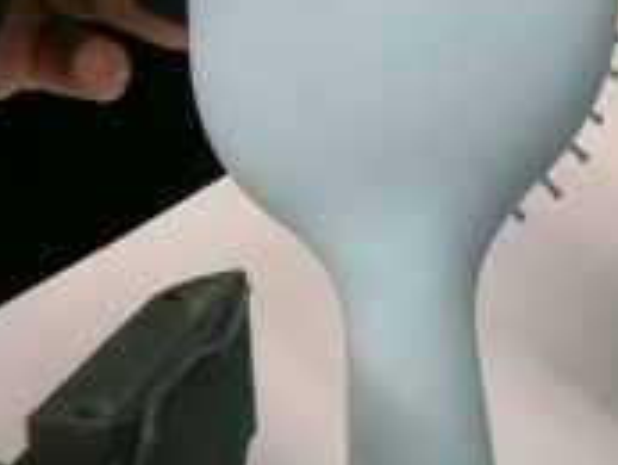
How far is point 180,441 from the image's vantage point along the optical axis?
77 millimetres

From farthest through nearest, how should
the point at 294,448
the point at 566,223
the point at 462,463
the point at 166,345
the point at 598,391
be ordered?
the point at 566,223 > the point at 294,448 > the point at 598,391 > the point at 462,463 > the point at 166,345

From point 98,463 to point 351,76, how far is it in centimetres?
6.7

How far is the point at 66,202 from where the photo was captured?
2.728ft

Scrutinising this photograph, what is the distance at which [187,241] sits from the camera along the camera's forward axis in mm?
505

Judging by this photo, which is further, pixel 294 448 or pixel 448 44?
pixel 294 448

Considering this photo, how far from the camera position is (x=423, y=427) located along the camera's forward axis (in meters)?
0.105

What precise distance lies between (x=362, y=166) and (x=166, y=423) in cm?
5.3

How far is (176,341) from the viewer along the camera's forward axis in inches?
3.24

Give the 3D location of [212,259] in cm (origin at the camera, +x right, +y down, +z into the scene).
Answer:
(-5.4, 1.6, 47.7)

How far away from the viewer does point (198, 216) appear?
526 mm

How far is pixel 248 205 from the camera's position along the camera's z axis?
1.678ft

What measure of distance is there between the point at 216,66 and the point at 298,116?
16 mm

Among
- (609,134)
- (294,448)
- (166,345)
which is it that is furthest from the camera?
(609,134)

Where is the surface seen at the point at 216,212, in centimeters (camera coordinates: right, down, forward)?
(-5.7, -1.2, 52.2)

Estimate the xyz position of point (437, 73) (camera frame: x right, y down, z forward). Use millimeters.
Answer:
(19, -23, 112)

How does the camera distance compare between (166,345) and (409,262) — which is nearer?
(166,345)

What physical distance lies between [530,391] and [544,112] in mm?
206

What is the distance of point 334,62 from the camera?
0.116m

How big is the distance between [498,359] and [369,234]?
22.2cm

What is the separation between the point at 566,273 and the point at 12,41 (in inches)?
9.19

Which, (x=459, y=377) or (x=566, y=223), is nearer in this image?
(x=459, y=377)

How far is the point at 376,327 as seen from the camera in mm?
110
